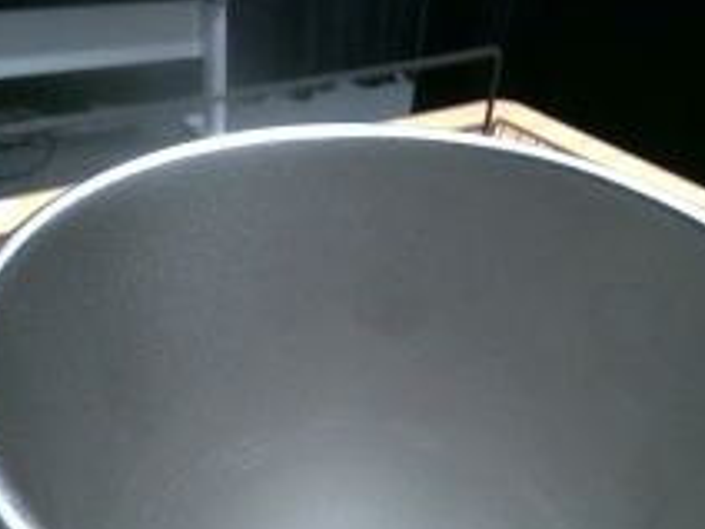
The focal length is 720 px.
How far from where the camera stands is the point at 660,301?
88mm

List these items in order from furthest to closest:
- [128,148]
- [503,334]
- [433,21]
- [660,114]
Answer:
[128,148] → [433,21] → [660,114] → [503,334]

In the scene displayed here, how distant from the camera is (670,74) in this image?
52.55 inches

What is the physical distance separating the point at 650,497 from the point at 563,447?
0.62 inches

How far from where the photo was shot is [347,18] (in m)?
2.486

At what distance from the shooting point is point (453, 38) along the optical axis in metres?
1.566

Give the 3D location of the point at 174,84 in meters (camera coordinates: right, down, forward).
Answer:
(-0.551, -0.550, 2.231)

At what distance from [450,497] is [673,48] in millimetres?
1380

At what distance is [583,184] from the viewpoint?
0.092 metres

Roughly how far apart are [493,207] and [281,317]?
0.110 ft

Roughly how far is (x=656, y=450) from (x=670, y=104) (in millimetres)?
1396

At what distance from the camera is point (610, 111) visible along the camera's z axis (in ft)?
4.772

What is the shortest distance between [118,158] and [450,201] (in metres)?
1.908

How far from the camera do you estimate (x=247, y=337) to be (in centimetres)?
10.3

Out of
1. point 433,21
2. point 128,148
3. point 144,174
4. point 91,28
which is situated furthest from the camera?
point 128,148

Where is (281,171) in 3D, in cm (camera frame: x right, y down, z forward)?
(-0.9, -1.2, 9.5)

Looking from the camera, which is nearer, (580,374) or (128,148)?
(580,374)

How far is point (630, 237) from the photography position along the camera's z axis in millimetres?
90

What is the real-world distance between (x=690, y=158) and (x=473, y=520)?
135.7 cm

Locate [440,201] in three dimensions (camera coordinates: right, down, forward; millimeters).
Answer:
(12, -8, 100)

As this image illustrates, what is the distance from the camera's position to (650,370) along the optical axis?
0.295 ft

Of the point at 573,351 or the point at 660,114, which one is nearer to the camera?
the point at 573,351
